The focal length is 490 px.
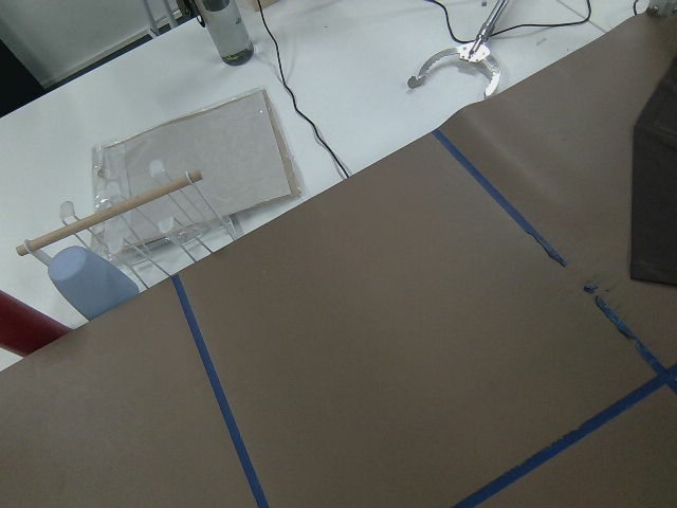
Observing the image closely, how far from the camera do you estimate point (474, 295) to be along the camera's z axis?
1.811 ft

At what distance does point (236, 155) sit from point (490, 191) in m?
0.451

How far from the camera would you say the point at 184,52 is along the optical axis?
40.79 inches

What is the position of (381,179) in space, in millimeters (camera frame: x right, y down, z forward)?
(56, -103, 656)

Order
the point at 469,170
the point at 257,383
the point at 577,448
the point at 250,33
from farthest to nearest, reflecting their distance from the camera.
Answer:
the point at 250,33
the point at 469,170
the point at 257,383
the point at 577,448

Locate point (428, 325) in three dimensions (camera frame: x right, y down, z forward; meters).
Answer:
(0.100, 0.076, 0.546)

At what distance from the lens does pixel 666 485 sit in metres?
0.432

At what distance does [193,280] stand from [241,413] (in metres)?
0.190

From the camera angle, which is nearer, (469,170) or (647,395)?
(647,395)

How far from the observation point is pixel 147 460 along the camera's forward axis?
534 millimetres

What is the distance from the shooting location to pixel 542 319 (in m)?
0.525

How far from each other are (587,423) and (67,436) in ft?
1.843

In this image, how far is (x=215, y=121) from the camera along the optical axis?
35.86 inches

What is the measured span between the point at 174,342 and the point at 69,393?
0.139 meters

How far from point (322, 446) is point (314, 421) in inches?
1.02

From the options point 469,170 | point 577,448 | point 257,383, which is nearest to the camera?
point 577,448

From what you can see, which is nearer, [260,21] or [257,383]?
[257,383]

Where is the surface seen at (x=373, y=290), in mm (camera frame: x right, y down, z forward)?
(41, 40, 580)

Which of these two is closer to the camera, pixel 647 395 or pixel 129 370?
pixel 647 395

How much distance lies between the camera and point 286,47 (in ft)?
3.252

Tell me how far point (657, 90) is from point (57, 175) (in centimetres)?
98.5

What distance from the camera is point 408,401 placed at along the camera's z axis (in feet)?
1.674

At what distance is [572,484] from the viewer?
447 millimetres
